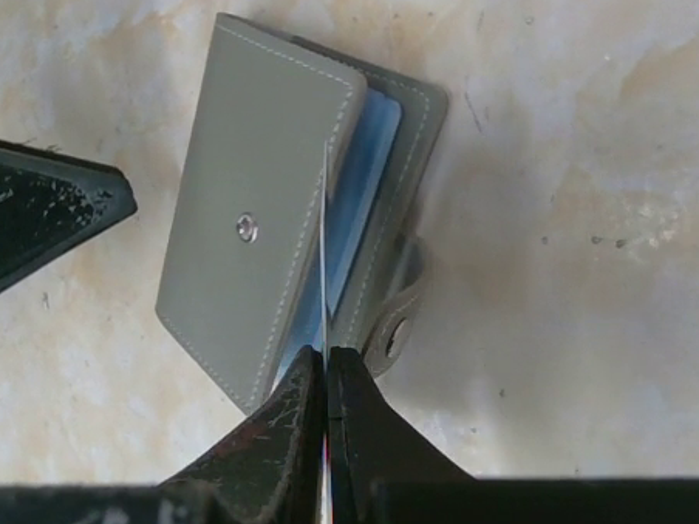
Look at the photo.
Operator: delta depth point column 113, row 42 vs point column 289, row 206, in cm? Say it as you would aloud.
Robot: eight centimetres
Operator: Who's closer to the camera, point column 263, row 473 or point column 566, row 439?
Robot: point column 263, row 473
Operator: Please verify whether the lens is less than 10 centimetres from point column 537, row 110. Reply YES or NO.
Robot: NO
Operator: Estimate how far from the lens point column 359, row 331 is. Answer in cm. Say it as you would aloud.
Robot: eighteen centimetres
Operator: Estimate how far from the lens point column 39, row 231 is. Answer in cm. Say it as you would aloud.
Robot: twenty centimetres
